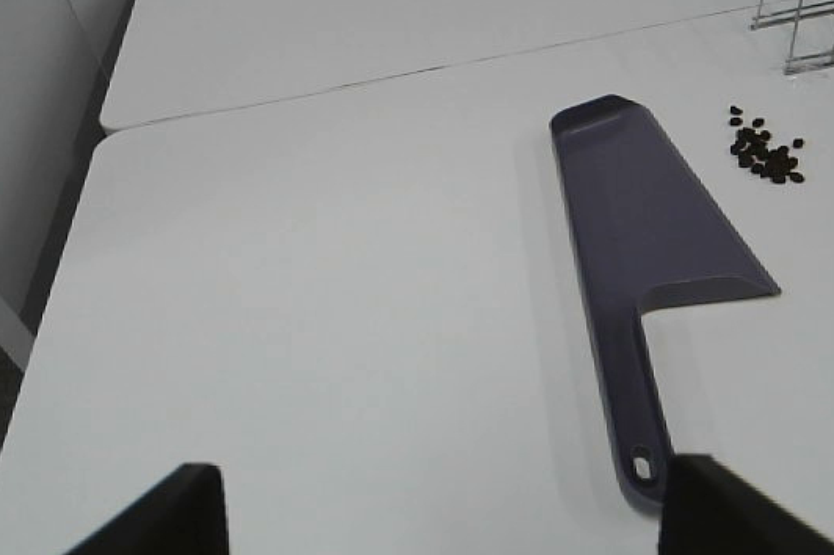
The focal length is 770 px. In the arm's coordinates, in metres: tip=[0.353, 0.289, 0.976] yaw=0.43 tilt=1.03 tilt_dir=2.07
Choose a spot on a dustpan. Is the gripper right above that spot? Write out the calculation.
Dustpan: at (656, 250)
Spot straight below the gripper: below the picture
Offset right in the picture ≈ 0.114 m
Offset up in the picture ≈ 0.283 m
Picture right, in the arm's axes = (cos(yaw), sin(yaw)) = (cos(0.43), sin(0.43)) = (0.909, 0.417)
Picture up, in the arm's axes = (-sin(yaw), cos(yaw)) = (-0.417, 0.909)
Move = offset right * picture right + offset up * picture up = 0.114 * (0.909, 0.417) + 0.283 * (-0.417, 0.909) = (-0.014, 0.305) m
New position = tip + move = (0.353, 0.289) + (-0.014, 0.305) = (0.339, 0.594) m
Distance to move = sqrt((-0.014)^2 + 0.305^2) = 0.305 m
Lined up (within 0.02 m)? 0.305 >= 0.02, so no
